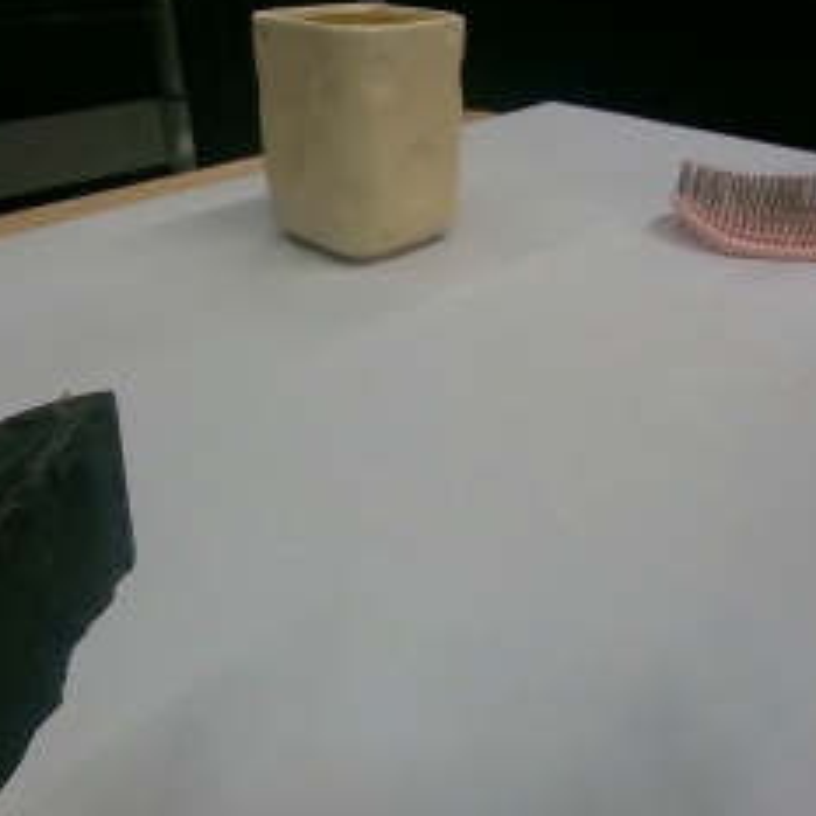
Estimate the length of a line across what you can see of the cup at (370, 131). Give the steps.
Real size ≈ 9.7 cm
Edges: (264, 131), (460, 131)
Size in pixels = 460 - 264 = 196 px
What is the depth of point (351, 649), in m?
0.185
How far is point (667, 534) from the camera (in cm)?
22.3
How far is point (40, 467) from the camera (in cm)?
7.2
